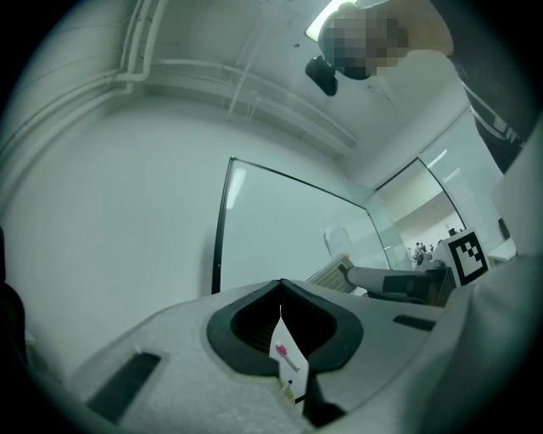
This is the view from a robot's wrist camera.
Measured in 3D, the distance from the spot at x=288, y=116 to the spot at x=328, y=155 is 4.0 feet.
Measured in 3D, the distance from the spot at x=336, y=171 to the spot at x=163, y=219 is 8.1 feet.
Measured in 3D, the distance from the spot at x=348, y=162 to the spot at x=168, y=252 is 9.7 feet.
Of the spot at x=163, y=219 and the spot at x=348, y=162, the shallower in depth is the spot at x=163, y=219.
The spot at x=328, y=155 lies at roughly 7.9 feet from the camera.
